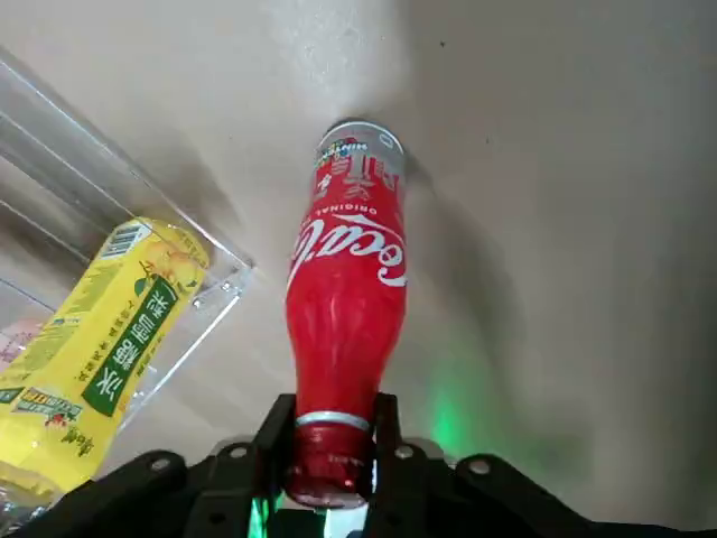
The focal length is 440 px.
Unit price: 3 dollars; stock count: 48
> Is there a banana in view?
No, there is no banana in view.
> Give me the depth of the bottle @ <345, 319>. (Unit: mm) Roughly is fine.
145
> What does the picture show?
A black gripper holds a red Coca-Cola bottle by its cap end, beside a clear container with a yellow-labelled bottle in it.
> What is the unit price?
3 dollars
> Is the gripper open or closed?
Closed around a bottle
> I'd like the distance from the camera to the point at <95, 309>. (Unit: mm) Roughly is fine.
254
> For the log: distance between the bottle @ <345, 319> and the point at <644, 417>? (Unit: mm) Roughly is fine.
399
